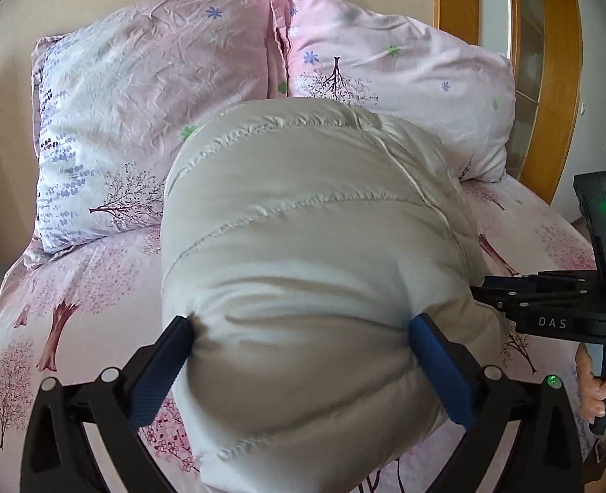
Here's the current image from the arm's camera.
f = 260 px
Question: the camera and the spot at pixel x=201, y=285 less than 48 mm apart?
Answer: no

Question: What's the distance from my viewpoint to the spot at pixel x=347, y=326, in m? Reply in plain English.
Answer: The spot at pixel x=347, y=326 appears at a camera distance of 0.098 m.

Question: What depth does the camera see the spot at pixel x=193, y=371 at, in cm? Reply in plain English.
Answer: Seen from the camera, the spot at pixel x=193, y=371 lies at a depth of 9.2 cm.

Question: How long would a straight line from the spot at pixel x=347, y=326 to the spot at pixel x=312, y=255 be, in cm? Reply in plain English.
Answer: The straight-line distance between the spot at pixel x=347, y=326 and the spot at pixel x=312, y=255 is 3.2 cm.

